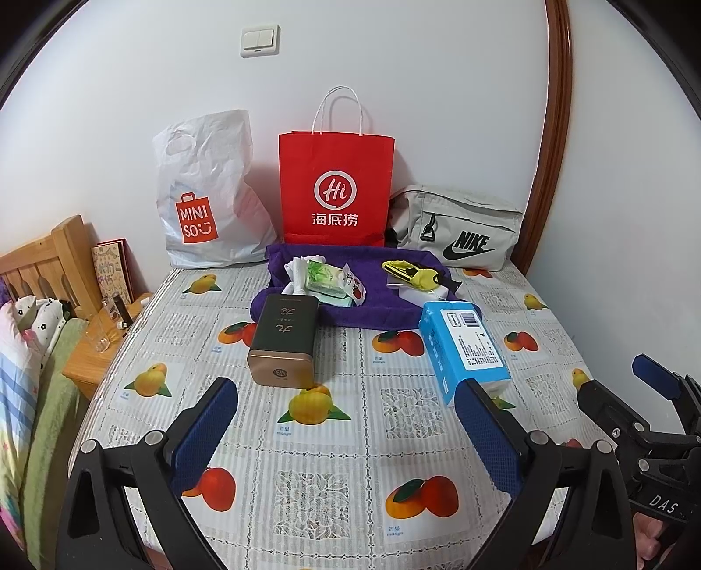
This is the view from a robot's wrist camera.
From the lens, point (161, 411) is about 0.28 meters away.
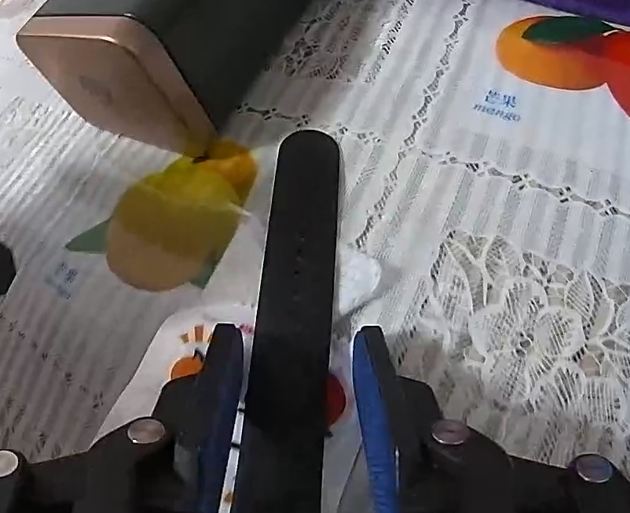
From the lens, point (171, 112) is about 0.15 meters away.
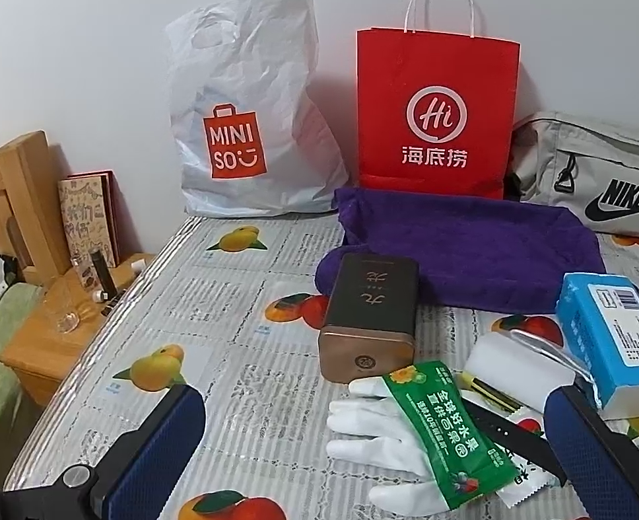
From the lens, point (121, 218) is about 0.87 meters away.
